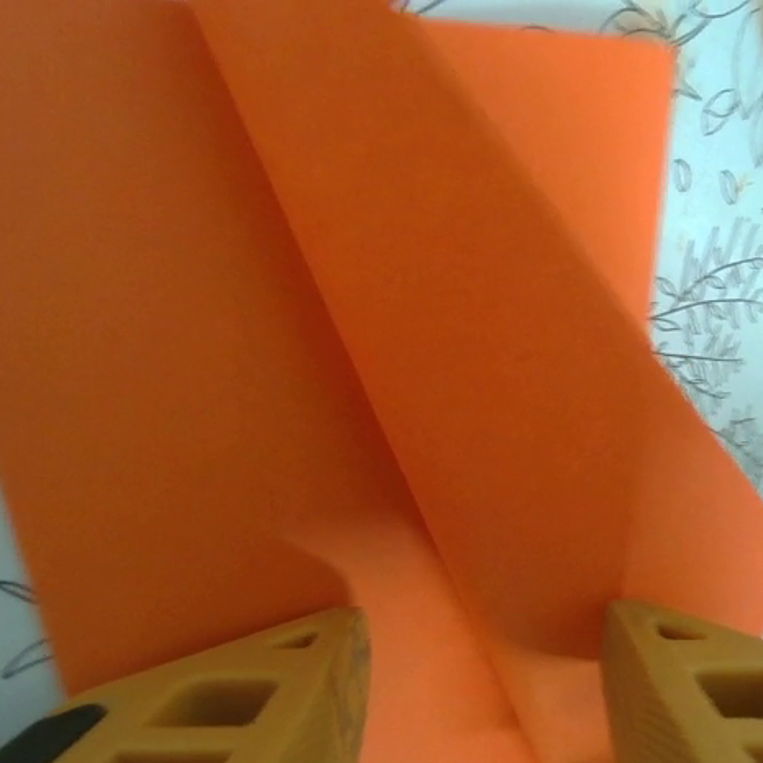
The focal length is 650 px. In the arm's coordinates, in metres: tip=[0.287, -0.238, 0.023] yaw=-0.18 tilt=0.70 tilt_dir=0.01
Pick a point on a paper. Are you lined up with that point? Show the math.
Paper: at (284, 330)
Where the gripper would land, going straight down: (452, 608)
Error right in the picture ≈ -0.020 m
Error up in the picture ≈ 0.046 m
Picture right, in the arm's axes = (cos(yaw), sin(yaw)) = (cos(-0.18), sin(-0.18)) = (0.984, -0.179)
Picture up, in the arm's axes = (-sin(yaw), cos(yaw)) = (0.179, 0.984)
Move = error right × picture right + error up × picture up = -0.020 × (0.984, -0.179) + 0.046 × (0.179, 0.984) = (-0.011, 0.049) m
New position = tip + move = (0.287, -0.238) + (-0.011, 0.049) = (0.276, -0.189) m
Length of the move = √((-0.011)² + 0.049²) = 0.050 m
Lined up (within 0.02 m)? 0.050 ≥ 0.02, so no
